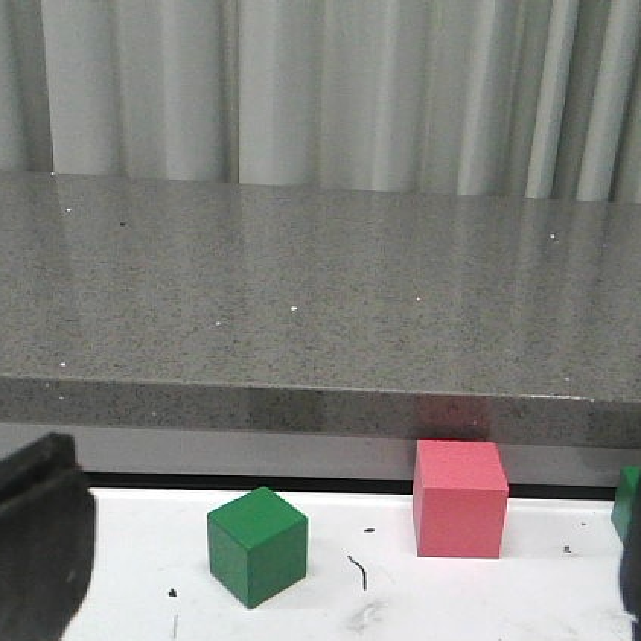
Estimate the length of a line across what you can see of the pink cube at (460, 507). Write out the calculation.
Actual size ≈ 8.1 cm
Edge pixels: (460, 442), (460, 556)
Size in the image = 556 − 442 = 114 px
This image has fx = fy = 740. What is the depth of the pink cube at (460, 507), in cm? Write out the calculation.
Distance from the camera = focal length × actual size / size in the image = 740 × 8.1 / 114 = 52.6 cm
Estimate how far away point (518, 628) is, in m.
0.480
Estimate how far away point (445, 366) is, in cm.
60.1
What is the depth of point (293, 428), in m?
0.576
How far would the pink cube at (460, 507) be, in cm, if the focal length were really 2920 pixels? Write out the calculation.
Distance from the camera = focal length × actual size / size in the image = 2920 × 8.1 / 114 = 207.5 cm
